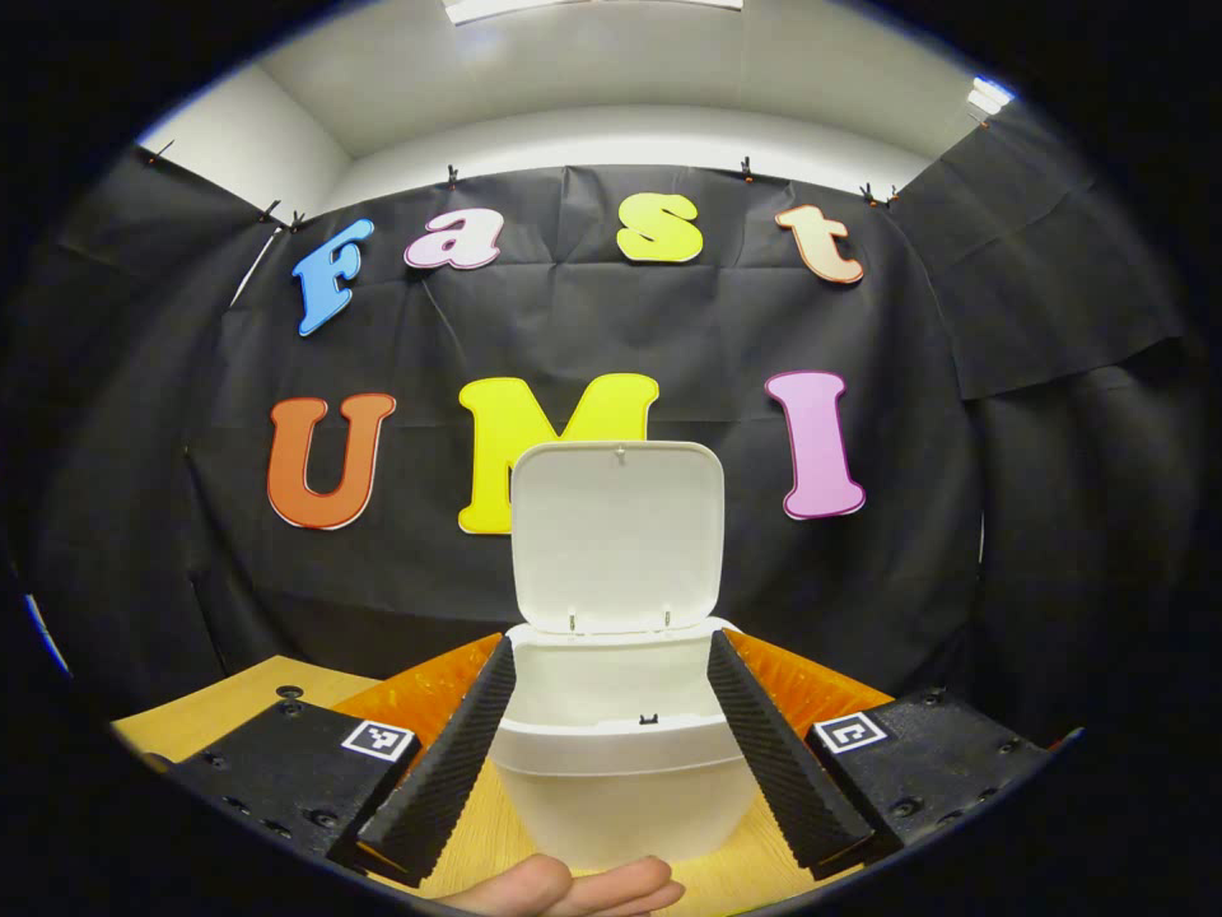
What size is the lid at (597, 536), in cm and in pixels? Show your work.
Actual size ≈ 16.7 cm
Opposite edges: (511, 536), (722, 536)
Size in the image = 722 − 511 = 211 px
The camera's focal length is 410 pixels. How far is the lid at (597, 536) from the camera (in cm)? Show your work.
Depth = focal length × actual size / size in the image = 410 × 16.7 / 211 = 32.5 cm
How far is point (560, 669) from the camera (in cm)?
30.9
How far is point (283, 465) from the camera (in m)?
0.562
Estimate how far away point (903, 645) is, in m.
0.585
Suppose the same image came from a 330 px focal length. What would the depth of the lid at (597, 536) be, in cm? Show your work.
Depth = focal length × actual size / size in the image = 330 × 16.7 / 211 = 26.1 cm
